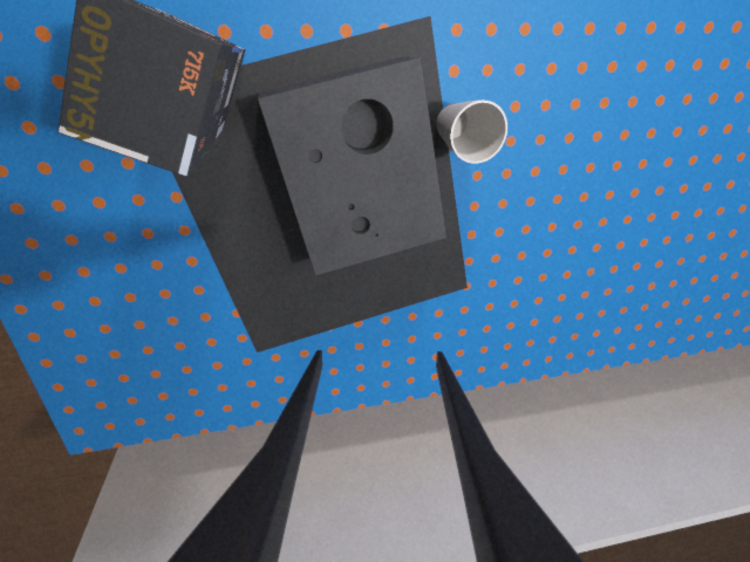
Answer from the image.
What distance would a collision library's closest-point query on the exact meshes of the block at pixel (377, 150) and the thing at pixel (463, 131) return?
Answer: 16 millimeters
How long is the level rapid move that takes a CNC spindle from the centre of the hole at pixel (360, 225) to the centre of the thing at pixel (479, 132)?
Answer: 151 millimeters
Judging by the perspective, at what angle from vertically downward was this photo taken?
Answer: 30 degrees
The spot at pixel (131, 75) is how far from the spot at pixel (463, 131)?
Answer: 358 millimeters
